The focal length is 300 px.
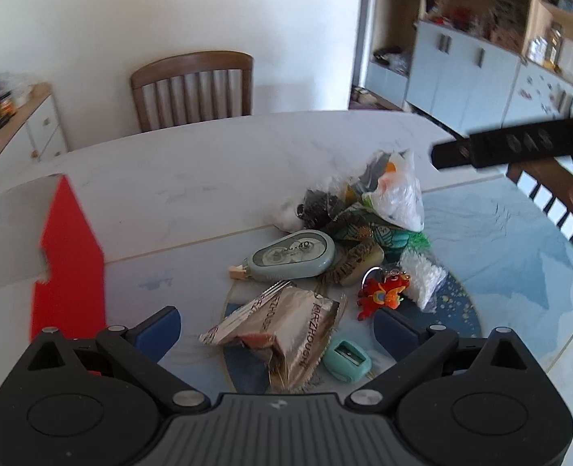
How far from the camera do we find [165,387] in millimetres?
62

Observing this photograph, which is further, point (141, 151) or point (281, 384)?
point (141, 151)

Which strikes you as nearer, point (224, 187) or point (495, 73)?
point (224, 187)

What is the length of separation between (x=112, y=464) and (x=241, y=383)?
19.1 cm

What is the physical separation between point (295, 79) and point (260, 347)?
1278 millimetres

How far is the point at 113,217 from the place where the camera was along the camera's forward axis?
33.5cm

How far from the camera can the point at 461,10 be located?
1756 millimetres

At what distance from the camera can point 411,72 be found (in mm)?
2272

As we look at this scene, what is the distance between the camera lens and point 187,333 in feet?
0.780

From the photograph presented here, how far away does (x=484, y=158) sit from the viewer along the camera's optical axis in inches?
5.23

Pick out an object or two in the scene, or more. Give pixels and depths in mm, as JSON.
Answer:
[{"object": "red toy keychain", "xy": [381, 295], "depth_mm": 254}, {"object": "crumpled foil wrapper", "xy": [281, 331], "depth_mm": 192}, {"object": "grey-green tape dispenser", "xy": [293, 254], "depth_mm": 280}, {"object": "teal sharpener", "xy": [348, 359], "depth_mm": 210}, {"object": "white plastic bag", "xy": [399, 193], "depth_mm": 247}, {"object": "white table", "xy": [184, 177], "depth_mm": 400}]

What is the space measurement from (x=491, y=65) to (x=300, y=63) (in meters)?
1.501

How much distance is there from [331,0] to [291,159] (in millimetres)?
1062

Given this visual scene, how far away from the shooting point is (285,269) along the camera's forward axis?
26.9 cm

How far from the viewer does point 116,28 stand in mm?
775

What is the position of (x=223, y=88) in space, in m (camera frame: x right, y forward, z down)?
(-0.241, 1.065, -0.561)

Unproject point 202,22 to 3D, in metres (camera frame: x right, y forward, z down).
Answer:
(-0.308, 0.899, -0.787)

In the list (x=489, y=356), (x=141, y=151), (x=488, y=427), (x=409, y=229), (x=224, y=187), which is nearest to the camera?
(x=488, y=427)
